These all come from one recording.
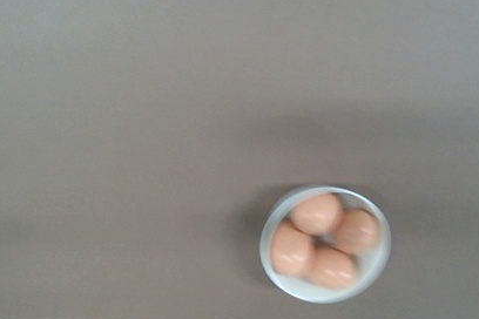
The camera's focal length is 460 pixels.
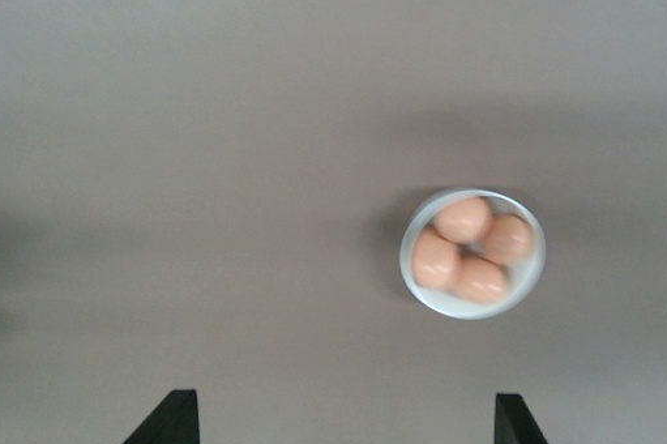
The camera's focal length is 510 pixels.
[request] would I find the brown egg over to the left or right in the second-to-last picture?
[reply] Right.
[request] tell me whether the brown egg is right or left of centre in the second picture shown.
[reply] Right.
